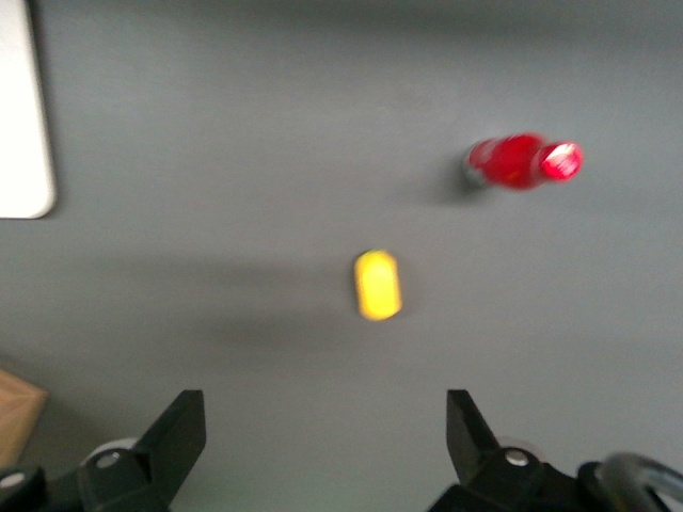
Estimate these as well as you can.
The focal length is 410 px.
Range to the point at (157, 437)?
4.3 inches, roughly.
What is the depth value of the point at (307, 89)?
17.9 inches or so.
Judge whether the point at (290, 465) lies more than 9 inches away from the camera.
yep
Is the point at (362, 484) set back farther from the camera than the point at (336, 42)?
yep
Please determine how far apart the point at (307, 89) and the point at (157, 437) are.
16.4 inches
